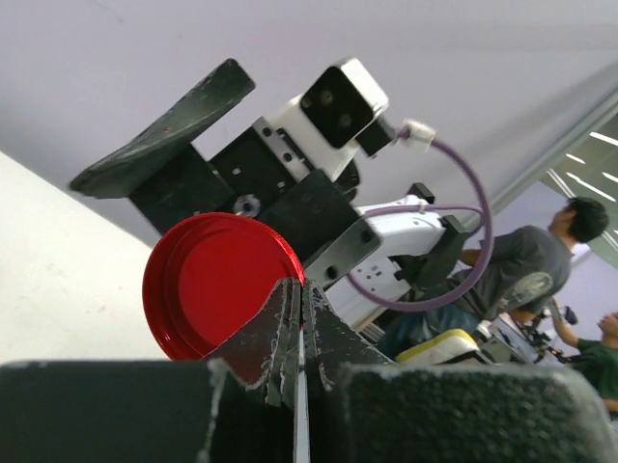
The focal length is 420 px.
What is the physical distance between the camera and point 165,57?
64.1cm

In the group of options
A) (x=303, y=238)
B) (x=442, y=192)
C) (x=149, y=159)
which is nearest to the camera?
(x=149, y=159)

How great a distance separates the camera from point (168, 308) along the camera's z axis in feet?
0.556

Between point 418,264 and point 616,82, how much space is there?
0.466 meters

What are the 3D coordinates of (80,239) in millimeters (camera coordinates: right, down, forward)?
(-377, 14, 684)

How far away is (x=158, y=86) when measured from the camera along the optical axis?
0.661 metres

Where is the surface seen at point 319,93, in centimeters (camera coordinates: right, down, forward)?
(0.6, -8.6, 26.3)

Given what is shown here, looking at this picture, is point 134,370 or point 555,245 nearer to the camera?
point 134,370

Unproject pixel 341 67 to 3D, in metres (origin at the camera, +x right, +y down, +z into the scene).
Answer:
(0.019, -0.099, 0.254)

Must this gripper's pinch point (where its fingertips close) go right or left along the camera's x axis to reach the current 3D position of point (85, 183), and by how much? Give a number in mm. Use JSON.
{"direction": "left", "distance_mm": 99}

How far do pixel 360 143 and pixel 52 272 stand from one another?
1.738 feet

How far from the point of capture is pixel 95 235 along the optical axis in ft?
2.359

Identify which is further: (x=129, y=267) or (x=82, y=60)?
(x=129, y=267)

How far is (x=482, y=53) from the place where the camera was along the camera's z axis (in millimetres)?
646

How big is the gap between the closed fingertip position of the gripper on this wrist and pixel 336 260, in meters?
0.111

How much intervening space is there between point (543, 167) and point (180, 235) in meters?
0.749

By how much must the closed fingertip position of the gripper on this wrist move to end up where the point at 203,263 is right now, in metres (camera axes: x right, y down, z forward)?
(-0.039, -0.007, 0.017)

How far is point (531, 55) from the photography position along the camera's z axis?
0.648m

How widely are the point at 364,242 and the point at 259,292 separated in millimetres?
118

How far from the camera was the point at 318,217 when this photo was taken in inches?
9.98

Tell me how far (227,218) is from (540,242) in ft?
6.365

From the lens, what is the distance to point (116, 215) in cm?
78.6

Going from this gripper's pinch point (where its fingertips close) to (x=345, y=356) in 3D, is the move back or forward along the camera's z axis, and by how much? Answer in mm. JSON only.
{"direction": "back", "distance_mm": 70}

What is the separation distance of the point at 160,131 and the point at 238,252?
9.3 centimetres

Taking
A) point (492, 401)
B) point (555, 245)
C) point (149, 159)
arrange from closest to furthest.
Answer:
point (492, 401) < point (149, 159) < point (555, 245)

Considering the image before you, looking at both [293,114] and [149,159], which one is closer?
[149,159]

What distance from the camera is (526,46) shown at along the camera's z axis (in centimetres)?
64.1
